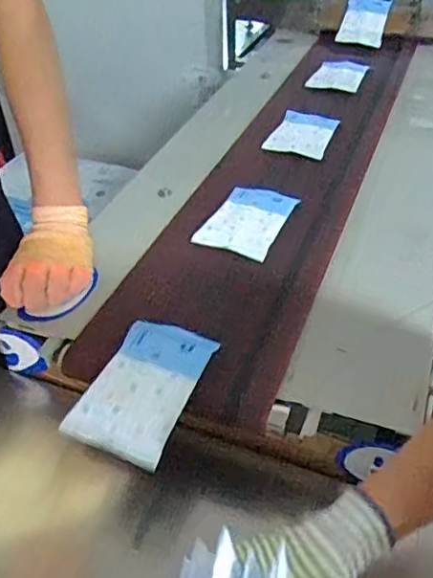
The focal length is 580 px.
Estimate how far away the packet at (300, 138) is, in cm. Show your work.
Edge pixels: (261, 148), (340, 121)
Real span ~ 12.6 cm
Span in the image = sqrt((340 - 261)**2 + (148 - 121)**2) = 83 px
Depth = focal length * real span / span in the image = 580 * 12.6 / 83 = 88.0 cm
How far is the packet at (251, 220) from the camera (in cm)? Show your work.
Edge pixels: (190, 240), (300, 200)
Real span ~ 14.0 cm
Span in the image = sqrt((300 - 190)**2 + (240 - 200)**2) = 117 px
Depth = focal length * real span / span in the image = 580 * 14.0 / 117 = 69.4 cm
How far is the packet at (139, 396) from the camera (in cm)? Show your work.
Edge pixels: (175, 325), (108, 453)
Real span ~ 12.4 cm
Span in the image = sqrt((175 - 108)**2 + (453 - 325)**2) = 144 px
Depth = focal length * real span / span in the image = 580 * 12.4 / 144 = 49.9 cm
